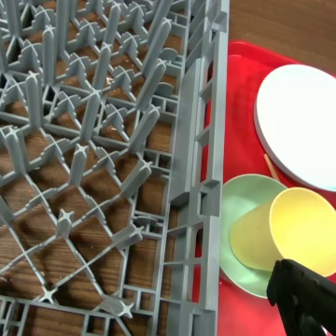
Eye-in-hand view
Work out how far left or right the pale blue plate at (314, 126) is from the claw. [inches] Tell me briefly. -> From here, 10.1 inches to the right.
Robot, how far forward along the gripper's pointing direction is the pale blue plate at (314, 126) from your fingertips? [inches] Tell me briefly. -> Approx. 12.9 inches.
